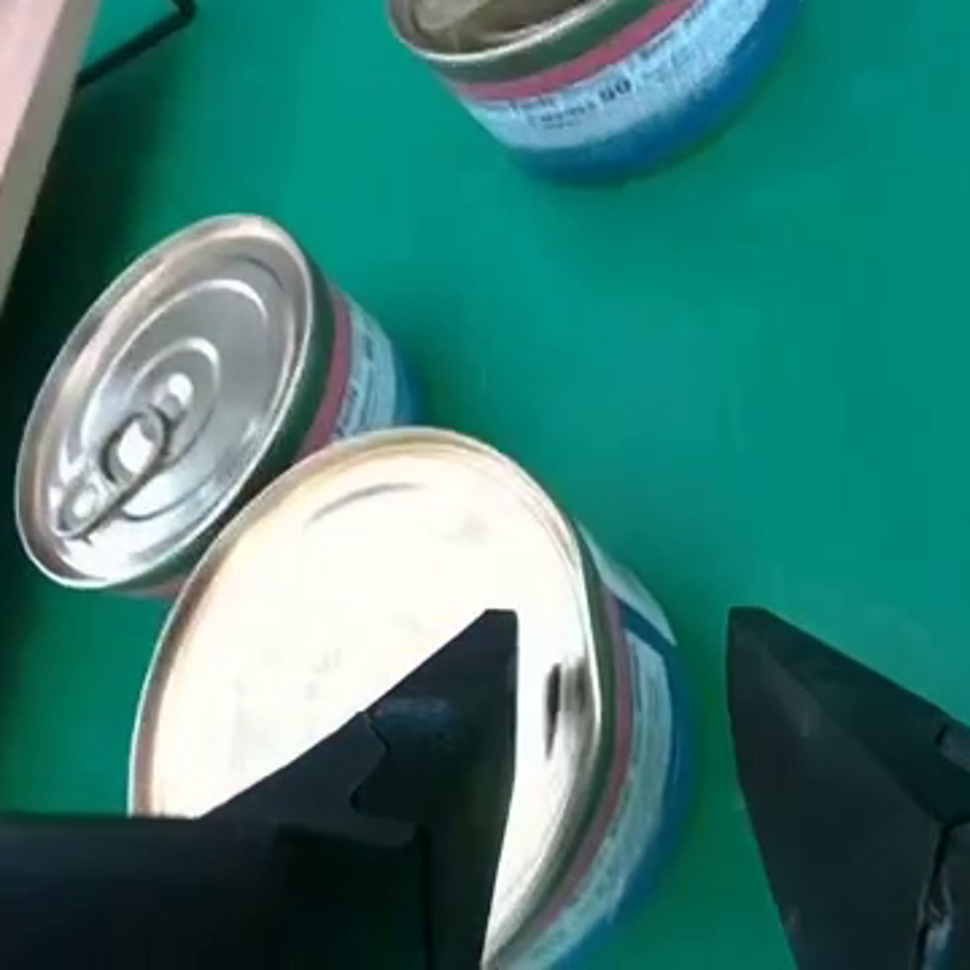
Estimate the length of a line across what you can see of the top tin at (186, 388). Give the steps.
True size ≈ 8.5 cm
Edges: (27, 552), (309, 262)
Apparent size = √((309 − 27)² + (552 − 262)²) = 405 px
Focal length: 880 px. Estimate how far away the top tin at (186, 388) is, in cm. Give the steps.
Distance = focal length × true size ÷ apparent size = 880 × 8.5 ÷ 405 = 18.5 cm
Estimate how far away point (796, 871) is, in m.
0.084
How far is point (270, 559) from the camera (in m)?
0.143
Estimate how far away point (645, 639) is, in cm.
13.1
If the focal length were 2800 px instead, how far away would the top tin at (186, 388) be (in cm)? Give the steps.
Distance = focal length × true size ÷ apparent size = 2800 × 8.5 ÷ 405 = 58.8 cm
